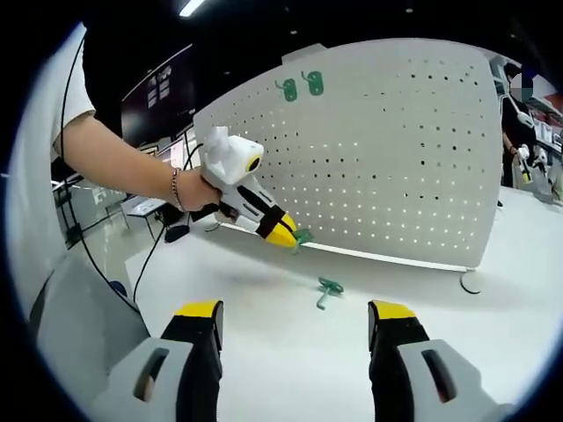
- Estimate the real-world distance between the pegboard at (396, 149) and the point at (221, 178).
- 24.7 cm.
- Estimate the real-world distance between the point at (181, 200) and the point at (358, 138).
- 28.6 cm.
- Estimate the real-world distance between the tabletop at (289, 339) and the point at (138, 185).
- 30.4 cm.
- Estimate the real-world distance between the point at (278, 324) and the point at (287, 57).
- 338.2 cm.
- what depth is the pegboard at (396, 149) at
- 22.8 cm.
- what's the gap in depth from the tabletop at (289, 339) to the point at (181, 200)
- 5.3 cm.
